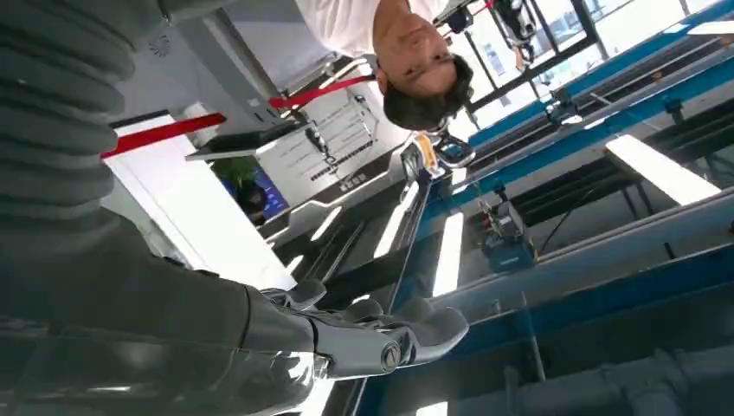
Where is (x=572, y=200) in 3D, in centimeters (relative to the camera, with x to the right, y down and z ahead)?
(187.2, -9.4, 340.3)

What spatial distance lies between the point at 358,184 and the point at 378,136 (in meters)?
1.10

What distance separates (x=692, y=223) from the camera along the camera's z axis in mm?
2098

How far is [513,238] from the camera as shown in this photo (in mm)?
2359

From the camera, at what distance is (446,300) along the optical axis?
2.76 m

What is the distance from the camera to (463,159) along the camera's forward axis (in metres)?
2.26

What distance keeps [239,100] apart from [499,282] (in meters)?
2.00

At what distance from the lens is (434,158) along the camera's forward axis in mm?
2297

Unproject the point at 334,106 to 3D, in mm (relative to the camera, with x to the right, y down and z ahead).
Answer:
(-612, -1949, 6980)

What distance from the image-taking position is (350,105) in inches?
275.41

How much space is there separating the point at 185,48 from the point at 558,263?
91.78 inches

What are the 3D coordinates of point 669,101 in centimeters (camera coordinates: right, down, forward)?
(301.7, -108.9, 370.3)

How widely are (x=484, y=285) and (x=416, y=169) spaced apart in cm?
310.9

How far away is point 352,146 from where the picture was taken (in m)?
7.40

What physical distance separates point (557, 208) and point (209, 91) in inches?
124.55

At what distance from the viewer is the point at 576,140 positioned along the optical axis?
157.87 inches

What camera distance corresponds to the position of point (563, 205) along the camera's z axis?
135.35 inches
